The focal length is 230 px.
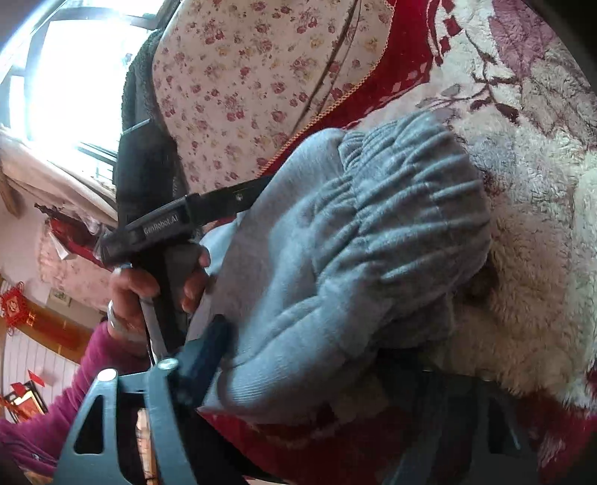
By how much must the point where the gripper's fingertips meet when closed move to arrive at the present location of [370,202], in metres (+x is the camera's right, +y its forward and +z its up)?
(0.026, -0.049, 0.057)

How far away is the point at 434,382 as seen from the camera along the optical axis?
0.257 feet

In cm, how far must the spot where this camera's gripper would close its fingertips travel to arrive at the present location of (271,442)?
11.4

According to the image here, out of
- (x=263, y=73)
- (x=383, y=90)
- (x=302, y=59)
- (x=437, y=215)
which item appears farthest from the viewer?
(x=263, y=73)

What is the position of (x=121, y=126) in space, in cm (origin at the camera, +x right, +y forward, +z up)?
(-55.4, 48.3, 41.7)

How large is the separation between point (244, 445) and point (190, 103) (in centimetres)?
67.7

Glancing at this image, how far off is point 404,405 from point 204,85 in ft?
2.098

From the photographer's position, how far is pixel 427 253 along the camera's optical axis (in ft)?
0.216

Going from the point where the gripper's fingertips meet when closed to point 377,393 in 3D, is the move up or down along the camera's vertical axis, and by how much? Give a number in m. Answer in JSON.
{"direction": "down", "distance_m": 0.035}

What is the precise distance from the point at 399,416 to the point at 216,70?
0.628 m

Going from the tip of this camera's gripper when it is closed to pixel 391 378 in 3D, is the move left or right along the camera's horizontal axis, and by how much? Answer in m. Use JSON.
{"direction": "right", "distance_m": 0.048}

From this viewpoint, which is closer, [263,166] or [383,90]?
[383,90]

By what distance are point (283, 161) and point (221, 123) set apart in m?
0.198

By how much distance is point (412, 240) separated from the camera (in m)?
0.067

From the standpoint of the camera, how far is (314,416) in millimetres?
123

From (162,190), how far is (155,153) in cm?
3.2

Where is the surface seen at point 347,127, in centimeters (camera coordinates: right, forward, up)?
(7.3, 28.4, 18.5)

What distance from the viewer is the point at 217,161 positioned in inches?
20.74

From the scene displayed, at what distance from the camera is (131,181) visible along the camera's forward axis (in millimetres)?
138

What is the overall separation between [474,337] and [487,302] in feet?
0.054

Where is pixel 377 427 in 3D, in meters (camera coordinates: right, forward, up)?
(0.043, 0.089, -0.089)

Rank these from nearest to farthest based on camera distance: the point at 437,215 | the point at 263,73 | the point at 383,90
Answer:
the point at 437,215, the point at 383,90, the point at 263,73

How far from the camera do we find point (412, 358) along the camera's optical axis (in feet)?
0.307

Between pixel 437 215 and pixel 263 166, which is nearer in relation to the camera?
pixel 437 215

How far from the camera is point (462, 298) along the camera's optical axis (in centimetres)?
8.4

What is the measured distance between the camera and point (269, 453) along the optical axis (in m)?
0.134

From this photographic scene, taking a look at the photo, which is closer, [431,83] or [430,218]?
[430,218]
